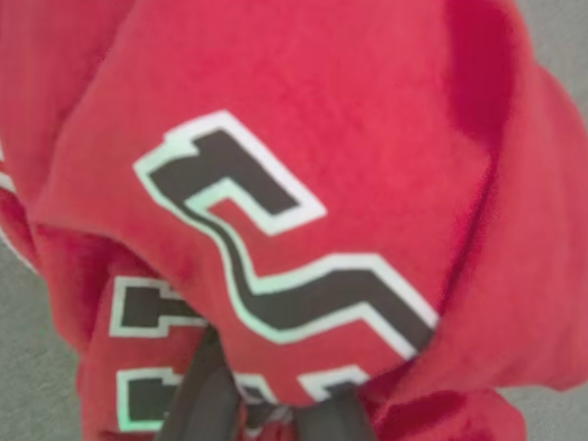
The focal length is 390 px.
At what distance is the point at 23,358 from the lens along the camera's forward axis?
123 millimetres

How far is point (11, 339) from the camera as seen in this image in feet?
0.402

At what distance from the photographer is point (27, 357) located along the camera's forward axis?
0.405 ft

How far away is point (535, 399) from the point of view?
0.555 feet

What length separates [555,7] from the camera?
0.181 metres

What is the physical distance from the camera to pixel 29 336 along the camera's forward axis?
124 millimetres

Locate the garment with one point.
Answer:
(321, 66)
